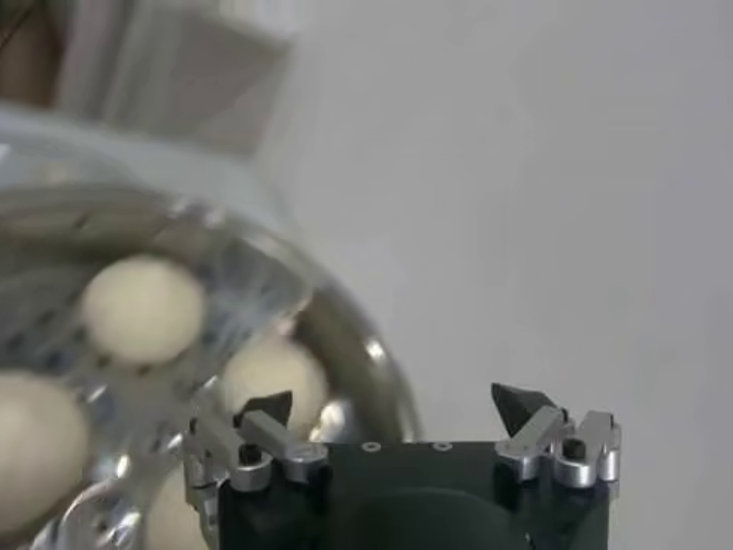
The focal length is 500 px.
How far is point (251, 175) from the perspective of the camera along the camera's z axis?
832 mm

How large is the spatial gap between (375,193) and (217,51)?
0.620 metres

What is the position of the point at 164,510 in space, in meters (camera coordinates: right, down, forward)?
(-0.110, 0.128, 0.269)

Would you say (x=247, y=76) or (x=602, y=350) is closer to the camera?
(x=602, y=350)

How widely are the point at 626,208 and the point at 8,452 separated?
466 millimetres

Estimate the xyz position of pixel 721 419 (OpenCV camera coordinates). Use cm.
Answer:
(27.5, 11.1, 37.4)

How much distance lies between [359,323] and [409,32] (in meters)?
0.449

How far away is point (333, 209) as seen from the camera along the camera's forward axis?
2.352ft

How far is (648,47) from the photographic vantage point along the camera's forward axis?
1.424 feet

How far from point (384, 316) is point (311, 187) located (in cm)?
25.2

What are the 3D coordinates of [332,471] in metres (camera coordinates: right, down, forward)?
(-0.011, 0.061, 0.153)

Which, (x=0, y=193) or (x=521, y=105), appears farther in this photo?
(x=521, y=105)

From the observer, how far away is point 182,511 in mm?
273

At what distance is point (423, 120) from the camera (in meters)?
0.612

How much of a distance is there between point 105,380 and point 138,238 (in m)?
0.103

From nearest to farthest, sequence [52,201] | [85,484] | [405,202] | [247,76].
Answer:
[85,484] < [52,201] < [405,202] < [247,76]

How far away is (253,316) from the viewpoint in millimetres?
394

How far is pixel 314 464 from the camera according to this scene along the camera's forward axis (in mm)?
150

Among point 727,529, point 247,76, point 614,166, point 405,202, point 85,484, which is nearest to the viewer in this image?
point 85,484

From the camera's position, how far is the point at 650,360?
0.412m

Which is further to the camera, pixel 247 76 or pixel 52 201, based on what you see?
pixel 247 76

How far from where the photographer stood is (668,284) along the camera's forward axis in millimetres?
407

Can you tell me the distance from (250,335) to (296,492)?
0.251 m
